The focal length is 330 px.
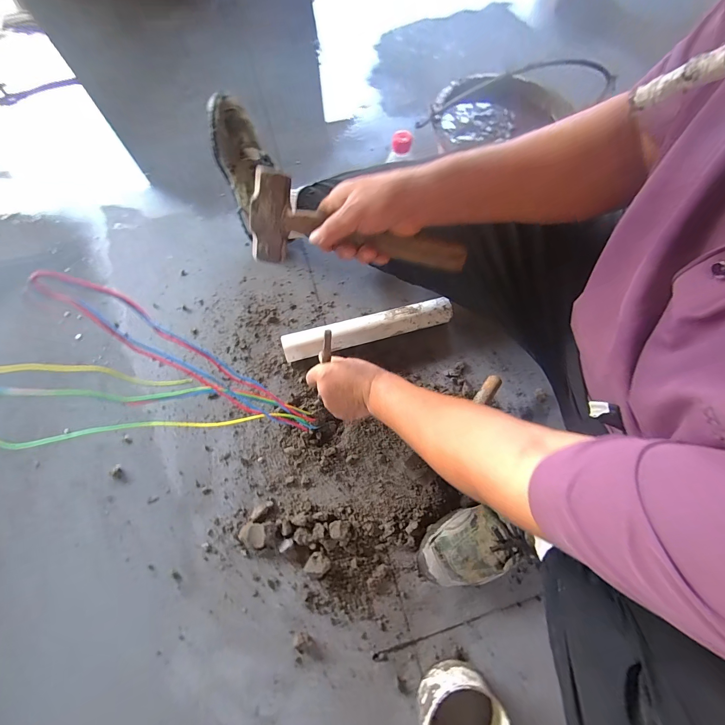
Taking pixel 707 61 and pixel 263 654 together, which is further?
pixel 263 654

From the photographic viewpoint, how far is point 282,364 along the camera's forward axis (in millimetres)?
643

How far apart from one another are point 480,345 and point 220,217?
641 mm

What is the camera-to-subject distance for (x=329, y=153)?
824 millimetres

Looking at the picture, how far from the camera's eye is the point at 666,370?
0.214 metres

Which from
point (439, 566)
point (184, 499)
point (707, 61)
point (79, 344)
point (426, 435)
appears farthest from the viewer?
point (79, 344)

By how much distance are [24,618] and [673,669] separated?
0.792m

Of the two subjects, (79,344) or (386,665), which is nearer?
(386,665)

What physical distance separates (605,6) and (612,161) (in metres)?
1.247

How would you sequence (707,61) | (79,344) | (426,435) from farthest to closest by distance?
(79,344)
(426,435)
(707,61)

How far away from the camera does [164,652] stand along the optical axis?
0.499 metres

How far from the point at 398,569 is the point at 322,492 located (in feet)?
0.558

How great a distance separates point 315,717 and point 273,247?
0.646 metres

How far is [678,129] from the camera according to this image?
9.58 inches

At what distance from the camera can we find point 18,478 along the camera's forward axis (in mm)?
569

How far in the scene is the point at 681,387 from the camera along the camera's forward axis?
0.192 m

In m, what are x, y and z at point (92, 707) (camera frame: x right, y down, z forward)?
(-0.388, 0.496, 0.479)

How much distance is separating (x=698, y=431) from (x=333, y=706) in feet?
1.930

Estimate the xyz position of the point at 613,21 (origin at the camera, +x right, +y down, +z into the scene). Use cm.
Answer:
(78.6, -106.6, 104.1)

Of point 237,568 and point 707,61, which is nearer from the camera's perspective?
point 707,61

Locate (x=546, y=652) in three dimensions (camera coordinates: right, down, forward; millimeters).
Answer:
(276, 436, 500)

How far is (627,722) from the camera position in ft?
0.653

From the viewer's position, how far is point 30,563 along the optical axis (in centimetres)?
52.7
